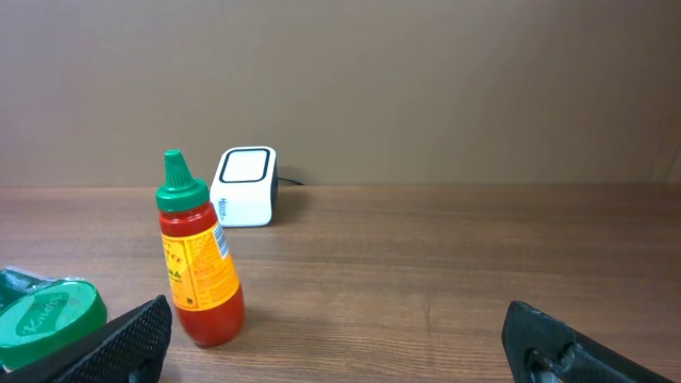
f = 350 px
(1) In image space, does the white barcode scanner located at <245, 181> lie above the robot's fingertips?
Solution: yes
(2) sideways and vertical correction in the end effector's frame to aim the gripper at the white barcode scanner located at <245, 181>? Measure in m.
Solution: 0.140 to the left, then 0.130 down
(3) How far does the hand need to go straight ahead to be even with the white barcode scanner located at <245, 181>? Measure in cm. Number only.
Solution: 40.1
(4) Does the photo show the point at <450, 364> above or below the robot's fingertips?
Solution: below
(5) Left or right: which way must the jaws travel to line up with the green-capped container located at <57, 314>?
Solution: left
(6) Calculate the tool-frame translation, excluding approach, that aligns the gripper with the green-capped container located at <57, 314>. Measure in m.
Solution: 0.205 to the left, then 0.116 down
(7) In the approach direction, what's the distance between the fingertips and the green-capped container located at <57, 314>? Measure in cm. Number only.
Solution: 11.7
